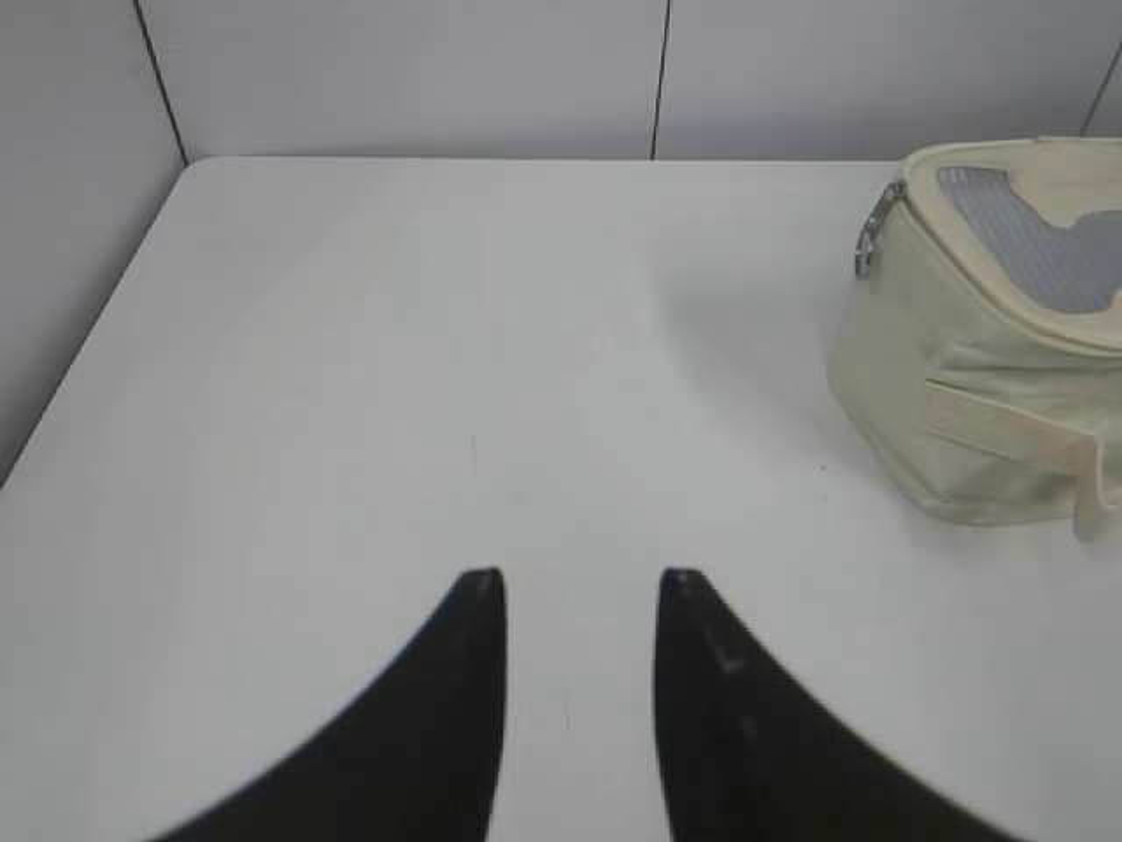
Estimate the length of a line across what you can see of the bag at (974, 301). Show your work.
True size ≈ 19.6 cm
Opposite edges: (974, 142), (974, 525)
Size in the image = 525 - 142 = 383 px
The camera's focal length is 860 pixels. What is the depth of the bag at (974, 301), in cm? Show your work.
Depth = focal length · true size / size in the image = 860 · 19.6 / 383 = 44.0 cm
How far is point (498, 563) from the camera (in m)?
0.43
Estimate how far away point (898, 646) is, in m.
0.40
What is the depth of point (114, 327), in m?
0.56
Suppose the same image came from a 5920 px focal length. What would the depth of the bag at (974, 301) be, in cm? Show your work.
Depth = focal length · true size / size in the image = 5920 · 19.6 / 383 = 303.0 cm
